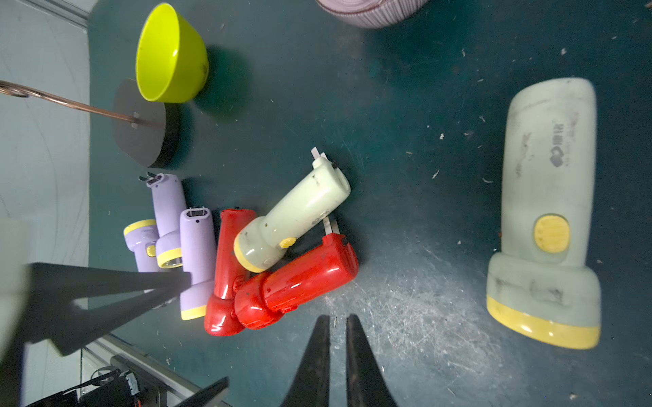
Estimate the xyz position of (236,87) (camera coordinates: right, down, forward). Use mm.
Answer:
(-126, -134, 294)

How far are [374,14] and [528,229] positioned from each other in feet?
0.49

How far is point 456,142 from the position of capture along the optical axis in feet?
0.55

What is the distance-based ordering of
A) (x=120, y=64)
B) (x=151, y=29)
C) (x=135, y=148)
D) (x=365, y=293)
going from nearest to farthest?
(x=365, y=293), (x=151, y=29), (x=135, y=148), (x=120, y=64)

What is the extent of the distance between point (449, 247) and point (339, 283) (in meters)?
0.09

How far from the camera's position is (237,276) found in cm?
23.9

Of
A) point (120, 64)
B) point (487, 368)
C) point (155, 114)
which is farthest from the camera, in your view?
point (120, 64)

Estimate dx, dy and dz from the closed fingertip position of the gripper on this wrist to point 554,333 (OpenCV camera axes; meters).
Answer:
(0.101, 0.008, 0.010)

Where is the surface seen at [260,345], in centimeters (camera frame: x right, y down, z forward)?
(-8.4, 15.7, 25.9)

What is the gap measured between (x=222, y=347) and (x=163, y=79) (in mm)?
354

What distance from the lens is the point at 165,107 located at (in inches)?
13.58

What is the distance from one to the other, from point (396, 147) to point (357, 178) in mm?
41

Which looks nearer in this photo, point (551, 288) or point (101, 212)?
point (551, 288)

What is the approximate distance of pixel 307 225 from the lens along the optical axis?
0.20m

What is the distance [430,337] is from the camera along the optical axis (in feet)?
0.56

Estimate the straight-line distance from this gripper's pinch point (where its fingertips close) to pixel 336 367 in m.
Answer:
0.15

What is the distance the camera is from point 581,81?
0.11 metres

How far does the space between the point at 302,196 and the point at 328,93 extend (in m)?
0.10

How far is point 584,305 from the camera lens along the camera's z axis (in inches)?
4.05

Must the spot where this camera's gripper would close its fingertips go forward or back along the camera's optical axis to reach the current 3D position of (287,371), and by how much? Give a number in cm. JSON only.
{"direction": "back", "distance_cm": 2.5}

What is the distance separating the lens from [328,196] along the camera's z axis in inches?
7.19

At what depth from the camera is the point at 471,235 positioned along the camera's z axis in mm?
159

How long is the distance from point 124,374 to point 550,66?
0.65 m

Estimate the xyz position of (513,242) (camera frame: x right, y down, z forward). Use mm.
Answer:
(97, 22, 124)

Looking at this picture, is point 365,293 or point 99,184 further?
point 99,184

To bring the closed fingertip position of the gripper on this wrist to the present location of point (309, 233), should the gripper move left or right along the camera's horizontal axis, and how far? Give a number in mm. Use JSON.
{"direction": "left", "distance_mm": 25}

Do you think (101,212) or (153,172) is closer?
(153,172)
